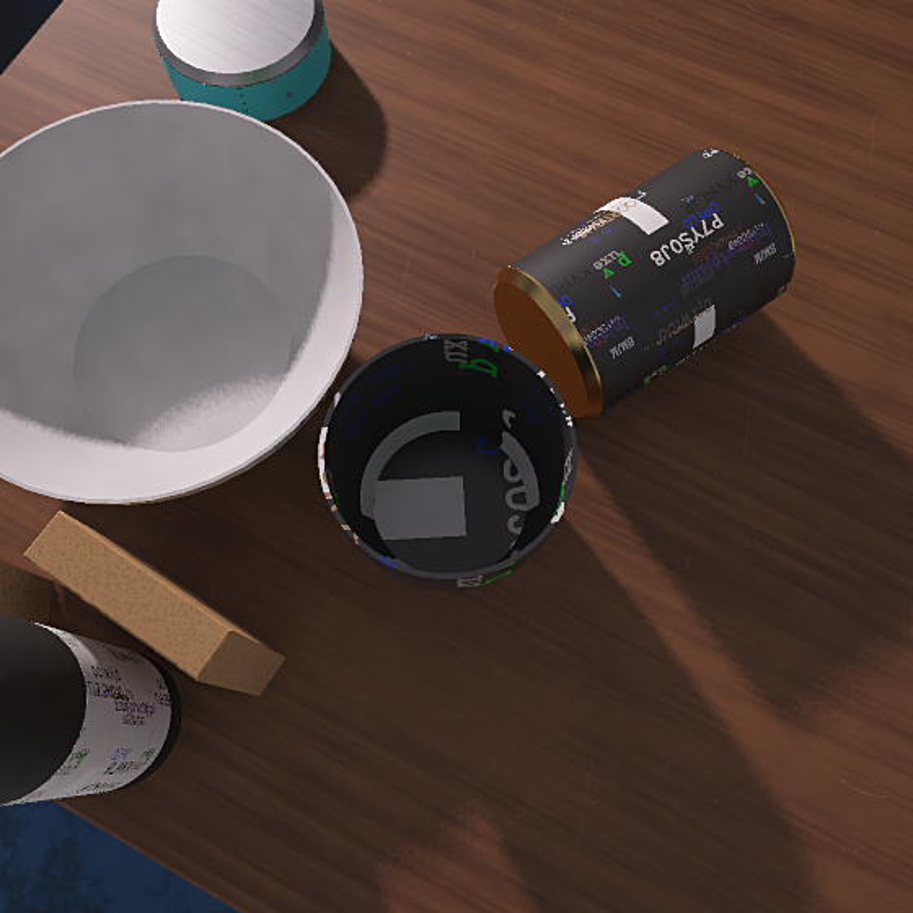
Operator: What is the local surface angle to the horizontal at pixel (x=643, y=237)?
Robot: About 7 degrees
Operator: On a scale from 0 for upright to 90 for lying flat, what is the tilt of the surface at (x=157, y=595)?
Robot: About 90 degrees
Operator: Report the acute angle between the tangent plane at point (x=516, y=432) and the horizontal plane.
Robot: About 74 degrees
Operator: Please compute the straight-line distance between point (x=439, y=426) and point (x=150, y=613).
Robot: About 6.1 inches
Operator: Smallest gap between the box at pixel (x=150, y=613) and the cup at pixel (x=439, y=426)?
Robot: About 1.9 inches
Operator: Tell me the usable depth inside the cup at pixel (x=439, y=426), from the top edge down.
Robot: About 2.7 inches
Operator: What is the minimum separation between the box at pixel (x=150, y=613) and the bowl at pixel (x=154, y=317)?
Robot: About 0.4 inches
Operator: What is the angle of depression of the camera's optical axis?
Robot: About 72 degrees
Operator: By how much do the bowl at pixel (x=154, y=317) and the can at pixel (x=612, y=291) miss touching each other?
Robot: About 2.2 inches
